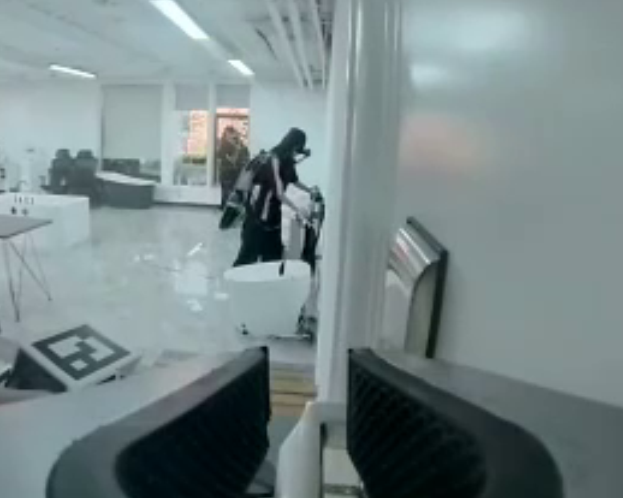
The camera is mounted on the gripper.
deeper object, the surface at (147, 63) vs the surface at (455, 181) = surface at (147, 63)
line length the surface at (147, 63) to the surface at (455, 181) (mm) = 4298
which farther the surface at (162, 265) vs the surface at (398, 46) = surface at (162, 265)
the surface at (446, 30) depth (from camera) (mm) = 152
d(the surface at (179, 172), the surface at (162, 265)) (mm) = 1120
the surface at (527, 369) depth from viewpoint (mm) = 95
